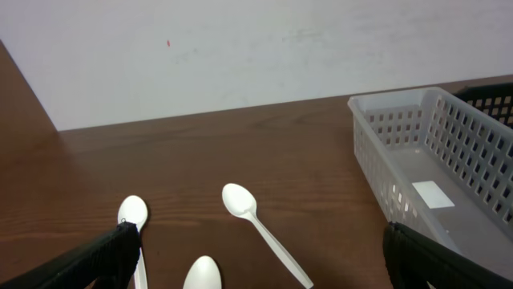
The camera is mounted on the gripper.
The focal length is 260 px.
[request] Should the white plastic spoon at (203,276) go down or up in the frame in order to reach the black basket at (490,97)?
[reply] up
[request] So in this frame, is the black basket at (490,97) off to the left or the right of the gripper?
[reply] right
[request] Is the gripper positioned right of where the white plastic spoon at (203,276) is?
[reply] yes
